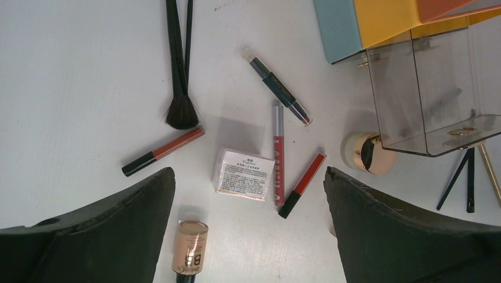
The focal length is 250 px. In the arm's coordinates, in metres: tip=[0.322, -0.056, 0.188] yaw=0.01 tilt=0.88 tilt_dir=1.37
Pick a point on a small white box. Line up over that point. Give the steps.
Small white box: pixel (242, 169)
Spot straight below the gripper: (220, 155)
Gap right in the image ~ 0.022 m
Gap up in the image ~ -0.015 m
Image right, in the arm's axes = (cos(yaw), sin(yaw)) = (cos(0.01), sin(0.01)) = (1.000, 0.010)
Image up, in the arm's axes = (-sin(yaw), cos(yaw)) = (-0.010, 1.000)
Move = gap right * image right + gap up * image up = 0.022 * (1.000, 0.010) + (-0.015) * (-0.010, 1.000) = (0.022, -0.015) m
New position = tip + move = (0.322, -0.056) + (0.022, -0.015) = (0.344, -0.071) m
Distance to move = sqrt(0.022**2 + (-0.015)**2) = 0.027 m
Already lined up (within 0.02 m)? 0.027 >= 0.02, so no
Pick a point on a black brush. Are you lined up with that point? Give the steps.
Black brush: pixel (181, 119)
Spot straight below the gripper: (220, 155)
Gap right in the image ~ -0.042 m
Gap up in the image ~ 0.040 m
Image right, in the arm's axes = (cos(yaw), sin(yaw)) = (cos(0.01), sin(0.01)) = (1.000, 0.010)
Image up, in the arm's axes = (-sin(yaw), cos(yaw)) = (-0.010, 1.000)
Move = gap right * image right + gap up * image up = -0.042 * (1.000, 0.010) + 0.040 * (-0.010, 1.000) = (-0.042, 0.040) m
New position = tip + move = (0.322, -0.056) + (-0.042, 0.040) = (0.280, -0.016) m
Distance to move = sqrt((-0.042)**2 + 0.040**2) = 0.058 m
Lined up (within 0.02 m)? 0.058 >= 0.02, so no
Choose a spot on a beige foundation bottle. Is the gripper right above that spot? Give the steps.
Beige foundation bottle: pixel (192, 230)
Spot straight below the gripper: (220, 155)
Gap right in the image ~ -0.032 m
Gap up in the image ~ -0.089 m
Image right, in the arm's axes = (cos(yaw), sin(yaw)) = (cos(0.01), sin(0.01)) = (1.000, 0.010)
Image up, in the arm's axes = (-sin(yaw), cos(yaw)) = (-0.010, 1.000)
Move = gap right * image right + gap up * image up = -0.032 * (1.000, 0.010) + (-0.089) * (-0.010, 1.000) = (-0.031, -0.089) m
New position = tip + move = (0.322, -0.056) + (-0.031, -0.089) = (0.291, -0.145) m
Distance to move = sqrt((-0.031)**2 + (-0.089)**2) = 0.094 m
Lined up (within 0.02 m)? 0.094 >= 0.02, so no
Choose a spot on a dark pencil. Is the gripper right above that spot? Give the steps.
Dark pencil: pixel (458, 170)
Spot straight below the gripper: (220, 155)
Gap right in the image ~ 0.398 m
Gap up in the image ~ -0.039 m
Image right, in the arm's axes = (cos(yaw), sin(yaw)) = (cos(0.01), sin(0.01)) = (1.000, 0.010)
Image up, in the arm's axes = (-sin(yaw), cos(yaw)) = (-0.010, 1.000)
Move = gap right * image right + gap up * image up = 0.398 * (1.000, 0.010) + (-0.039) * (-0.010, 1.000) = (0.398, -0.035) m
New position = tip + move = (0.322, -0.056) + (0.398, -0.035) = (0.720, -0.091) m
Distance to move = sqrt(0.398**2 + (-0.035)**2) = 0.400 m
Lined up (within 0.02 m)? 0.400 >= 0.02, so no
